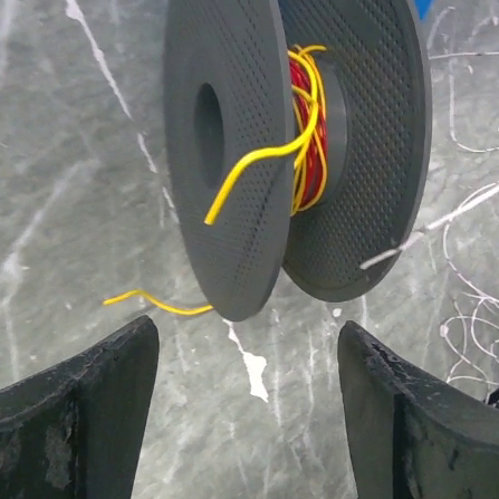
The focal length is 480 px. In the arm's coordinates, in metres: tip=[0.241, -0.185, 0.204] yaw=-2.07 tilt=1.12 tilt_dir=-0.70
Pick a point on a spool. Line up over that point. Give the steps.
Spool: at (230, 38)
Where the gripper would land: (149, 346)
Offset right in the image ≈ 0.002 m
Offset up in the image ≈ 0.124 m
Image right, in the arm's axes = (cos(yaw), sin(yaw)) = (cos(-2.07), sin(-2.07)) = (-0.479, -0.878)
Image up, in the arm's axes = (-sin(yaw), cos(yaw)) = (0.878, -0.479)
Move = offset right * image right + offset up * image up = 0.002 * (-0.479, -0.878) + 0.124 * (0.878, -0.479) = (0.108, -0.061) m
Target = tip + move = (0.241, -0.185) + (0.108, -0.061) = (0.349, -0.246) m
Length of the move = sqrt(0.108^2 + (-0.061)^2) = 0.124 m
Lined up before moving (within 0.02 m)? 0.124 >= 0.02, so no
